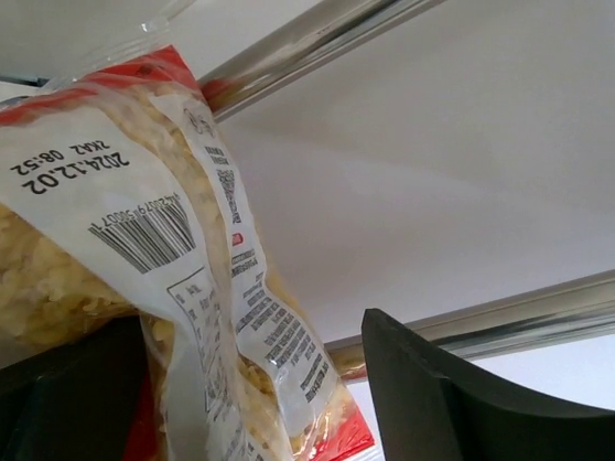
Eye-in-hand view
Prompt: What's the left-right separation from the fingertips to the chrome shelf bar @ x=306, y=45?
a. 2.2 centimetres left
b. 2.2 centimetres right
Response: b

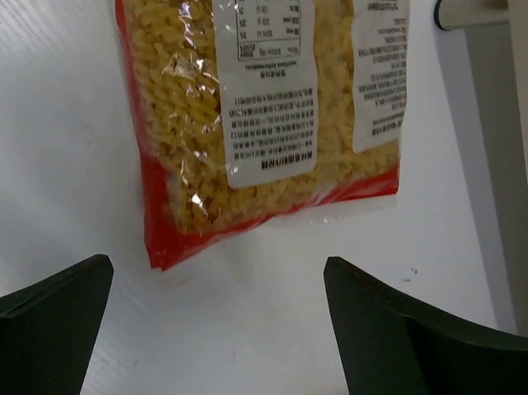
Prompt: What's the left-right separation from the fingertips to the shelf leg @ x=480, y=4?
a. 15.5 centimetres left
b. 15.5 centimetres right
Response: b

